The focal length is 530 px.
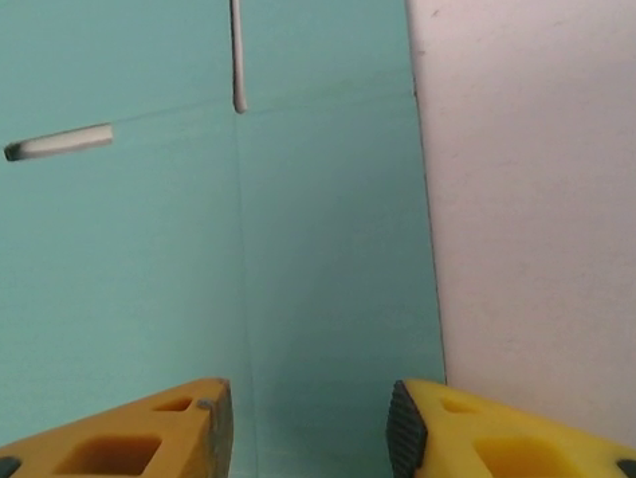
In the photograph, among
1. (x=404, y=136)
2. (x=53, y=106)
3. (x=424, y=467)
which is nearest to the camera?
(x=424, y=467)

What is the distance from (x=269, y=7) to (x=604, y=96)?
0.068 m

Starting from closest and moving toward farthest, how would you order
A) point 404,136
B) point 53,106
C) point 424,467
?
point 424,467
point 404,136
point 53,106

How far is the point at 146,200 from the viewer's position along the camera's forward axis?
11.9cm

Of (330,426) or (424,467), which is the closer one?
(424,467)

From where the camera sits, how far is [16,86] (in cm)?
13.8

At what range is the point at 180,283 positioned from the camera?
0.115 m

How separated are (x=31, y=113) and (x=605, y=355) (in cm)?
14.2

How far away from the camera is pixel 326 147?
4.03 inches

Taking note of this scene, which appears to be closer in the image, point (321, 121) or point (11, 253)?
point (321, 121)

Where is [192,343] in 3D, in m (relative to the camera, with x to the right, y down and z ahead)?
(-0.027, 0.022, 0.113)

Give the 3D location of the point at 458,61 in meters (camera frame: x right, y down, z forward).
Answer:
(0.026, -0.033, 0.095)

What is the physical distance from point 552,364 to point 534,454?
2.0cm

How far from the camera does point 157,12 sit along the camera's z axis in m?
0.120

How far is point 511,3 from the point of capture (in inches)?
3.61

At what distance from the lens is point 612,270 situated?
0.085 metres

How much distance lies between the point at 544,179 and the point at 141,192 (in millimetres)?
85

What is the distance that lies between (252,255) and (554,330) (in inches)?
2.27

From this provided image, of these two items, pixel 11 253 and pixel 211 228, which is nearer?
pixel 211 228

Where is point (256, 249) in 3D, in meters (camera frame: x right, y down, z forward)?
(-0.012, 0.002, 0.108)

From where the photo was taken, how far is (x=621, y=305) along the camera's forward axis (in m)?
0.084

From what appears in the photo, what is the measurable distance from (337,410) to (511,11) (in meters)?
0.080

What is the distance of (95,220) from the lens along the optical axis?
12.5cm
